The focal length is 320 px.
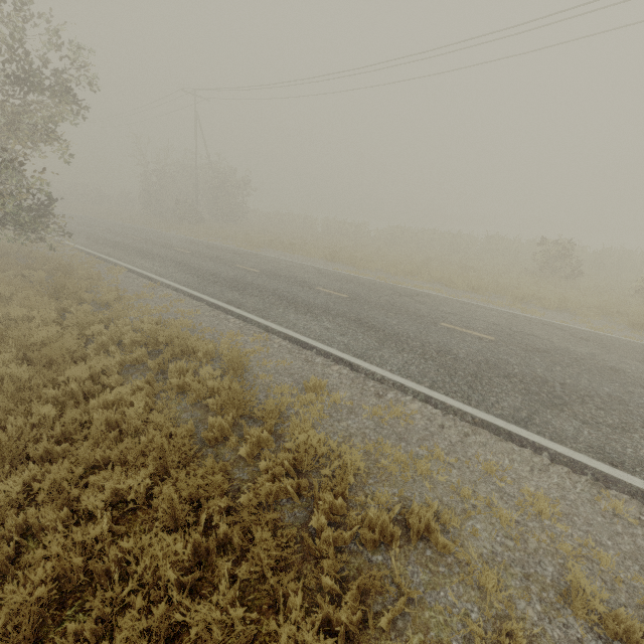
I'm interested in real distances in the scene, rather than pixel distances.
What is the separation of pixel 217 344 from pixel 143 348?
1.62 metres

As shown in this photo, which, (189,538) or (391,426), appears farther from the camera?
(391,426)

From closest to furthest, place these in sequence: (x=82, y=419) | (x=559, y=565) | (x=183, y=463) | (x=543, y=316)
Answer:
(x=559, y=565) < (x=183, y=463) < (x=82, y=419) < (x=543, y=316)

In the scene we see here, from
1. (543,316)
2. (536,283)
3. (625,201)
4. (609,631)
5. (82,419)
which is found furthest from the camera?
(625,201)

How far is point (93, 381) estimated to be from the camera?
660 cm

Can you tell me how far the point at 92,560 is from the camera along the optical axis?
3.42 m

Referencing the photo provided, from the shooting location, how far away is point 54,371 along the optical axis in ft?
20.0

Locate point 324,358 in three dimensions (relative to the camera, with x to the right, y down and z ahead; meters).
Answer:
(0.06, 0.88, 7.75)

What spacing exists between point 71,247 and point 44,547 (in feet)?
64.7

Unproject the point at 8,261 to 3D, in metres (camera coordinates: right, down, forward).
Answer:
(-13.31, -2.58, 13.67)

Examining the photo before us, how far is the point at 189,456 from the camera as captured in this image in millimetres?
4938

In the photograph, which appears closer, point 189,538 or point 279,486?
point 189,538

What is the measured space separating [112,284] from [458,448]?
13.2m

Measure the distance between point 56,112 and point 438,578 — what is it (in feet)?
49.5

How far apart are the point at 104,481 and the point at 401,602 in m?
3.82

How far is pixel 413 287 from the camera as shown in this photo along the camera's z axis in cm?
1467

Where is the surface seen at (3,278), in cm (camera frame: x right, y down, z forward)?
(-1083, -149, 1095)

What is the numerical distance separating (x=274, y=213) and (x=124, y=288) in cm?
3024

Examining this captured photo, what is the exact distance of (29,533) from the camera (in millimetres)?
3785

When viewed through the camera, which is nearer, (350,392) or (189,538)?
(189,538)

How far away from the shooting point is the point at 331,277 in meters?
14.6

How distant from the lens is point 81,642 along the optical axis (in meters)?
2.92

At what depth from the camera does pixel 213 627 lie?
2699 mm
